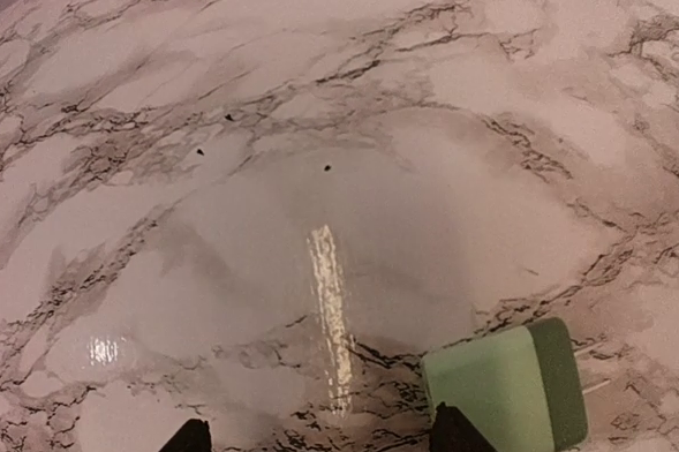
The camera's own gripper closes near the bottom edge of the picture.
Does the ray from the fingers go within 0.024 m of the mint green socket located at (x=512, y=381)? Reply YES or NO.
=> NO
